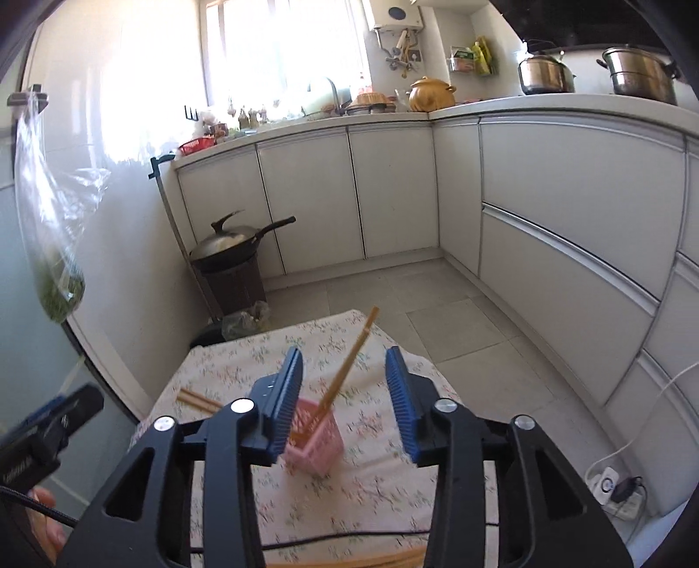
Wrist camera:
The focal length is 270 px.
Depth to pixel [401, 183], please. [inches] 46.0
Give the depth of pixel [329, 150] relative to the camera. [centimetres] 105.8
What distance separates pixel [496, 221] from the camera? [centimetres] 80.1
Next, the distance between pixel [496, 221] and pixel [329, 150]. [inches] 29.2
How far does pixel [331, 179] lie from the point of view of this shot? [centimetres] 112.3
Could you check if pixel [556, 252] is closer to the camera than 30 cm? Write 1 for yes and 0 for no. 0
